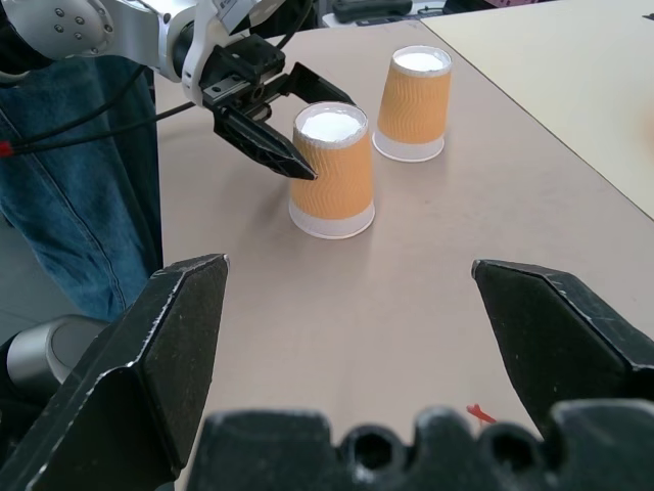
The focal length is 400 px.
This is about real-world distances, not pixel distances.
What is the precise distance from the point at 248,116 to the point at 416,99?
15.3 centimetres

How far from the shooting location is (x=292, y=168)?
0.28 m

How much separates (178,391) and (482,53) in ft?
2.00

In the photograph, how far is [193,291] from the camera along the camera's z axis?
0.251 feet

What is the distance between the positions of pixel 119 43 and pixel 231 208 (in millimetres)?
147

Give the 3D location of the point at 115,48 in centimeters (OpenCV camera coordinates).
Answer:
(-15.7, -14.6, 30.2)

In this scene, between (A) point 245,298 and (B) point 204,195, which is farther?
(B) point 204,195

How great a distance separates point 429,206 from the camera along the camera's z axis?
0.35 meters

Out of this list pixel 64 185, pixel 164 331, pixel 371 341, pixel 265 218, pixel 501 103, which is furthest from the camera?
pixel 64 185

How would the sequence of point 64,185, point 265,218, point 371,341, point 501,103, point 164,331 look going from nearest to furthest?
point 164,331
point 371,341
point 265,218
point 501,103
point 64,185

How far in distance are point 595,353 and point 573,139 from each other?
42.7 centimetres

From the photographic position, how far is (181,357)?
0.226 feet

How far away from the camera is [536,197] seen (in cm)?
35.5

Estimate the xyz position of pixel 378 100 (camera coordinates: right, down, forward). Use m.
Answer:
(0.061, -0.164, 0.467)

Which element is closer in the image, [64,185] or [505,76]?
[505,76]

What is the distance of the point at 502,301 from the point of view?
0.09m

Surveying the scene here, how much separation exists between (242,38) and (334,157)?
0.11 meters

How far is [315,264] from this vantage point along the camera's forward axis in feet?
1.00

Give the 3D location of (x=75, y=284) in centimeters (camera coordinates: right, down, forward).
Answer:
(-47.7, 8.0, 76.7)

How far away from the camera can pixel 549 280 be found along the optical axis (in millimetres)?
74

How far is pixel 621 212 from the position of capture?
0.34 metres

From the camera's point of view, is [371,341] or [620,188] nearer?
[371,341]

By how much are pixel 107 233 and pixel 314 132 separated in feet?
1.82
